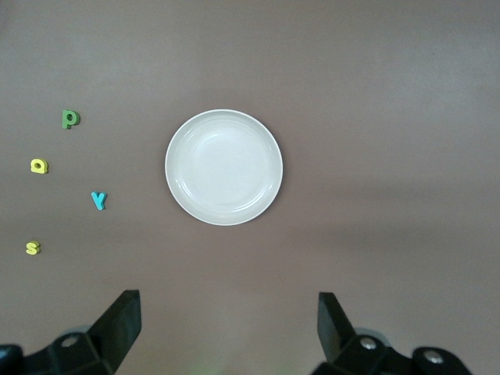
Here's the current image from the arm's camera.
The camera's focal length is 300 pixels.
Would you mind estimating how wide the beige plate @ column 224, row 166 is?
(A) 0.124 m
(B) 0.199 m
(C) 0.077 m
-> B
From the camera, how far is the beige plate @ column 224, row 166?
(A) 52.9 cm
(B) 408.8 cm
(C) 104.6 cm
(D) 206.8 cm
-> A
